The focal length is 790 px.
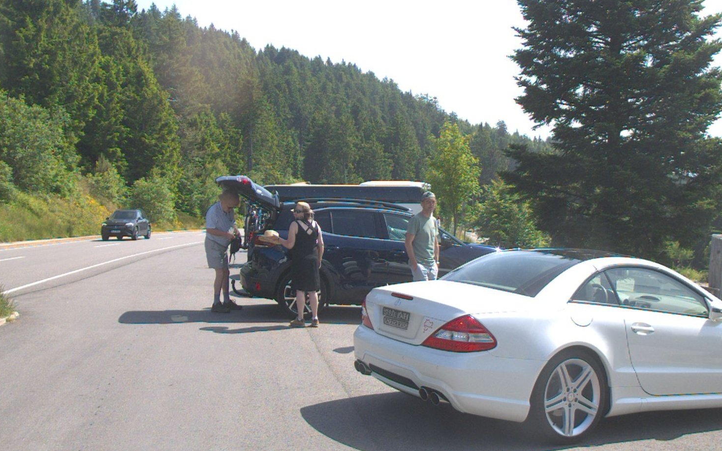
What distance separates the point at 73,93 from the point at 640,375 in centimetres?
6858

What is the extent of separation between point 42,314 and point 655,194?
1376cm

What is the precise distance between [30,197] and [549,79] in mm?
38368

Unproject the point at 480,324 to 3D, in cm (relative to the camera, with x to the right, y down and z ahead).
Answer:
(80, 64, 539)

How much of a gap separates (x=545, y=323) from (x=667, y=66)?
15.0 metres

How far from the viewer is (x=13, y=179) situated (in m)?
45.4

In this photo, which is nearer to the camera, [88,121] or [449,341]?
[449,341]

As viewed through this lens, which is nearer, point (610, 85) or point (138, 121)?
point (610, 85)

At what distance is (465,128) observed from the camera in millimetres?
26900

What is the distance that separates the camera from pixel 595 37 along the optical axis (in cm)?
2030

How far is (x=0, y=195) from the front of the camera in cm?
4446

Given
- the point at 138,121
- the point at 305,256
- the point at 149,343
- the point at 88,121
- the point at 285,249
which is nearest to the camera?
the point at 149,343

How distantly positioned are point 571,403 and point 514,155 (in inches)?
610

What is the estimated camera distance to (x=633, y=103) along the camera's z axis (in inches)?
838

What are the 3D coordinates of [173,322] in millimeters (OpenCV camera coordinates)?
(-2515, 1248, 10612)

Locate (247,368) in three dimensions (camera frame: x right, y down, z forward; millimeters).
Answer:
(-1110, 1332, 7751)

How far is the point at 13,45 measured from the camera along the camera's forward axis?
54780 mm

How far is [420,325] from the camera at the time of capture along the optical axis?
5755 millimetres

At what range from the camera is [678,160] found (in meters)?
18.8

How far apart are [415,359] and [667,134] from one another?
579 inches

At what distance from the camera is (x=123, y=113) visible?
7884 centimetres

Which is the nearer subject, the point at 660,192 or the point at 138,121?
the point at 660,192

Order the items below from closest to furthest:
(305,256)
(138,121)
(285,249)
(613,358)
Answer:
1. (613,358)
2. (305,256)
3. (285,249)
4. (138,121)
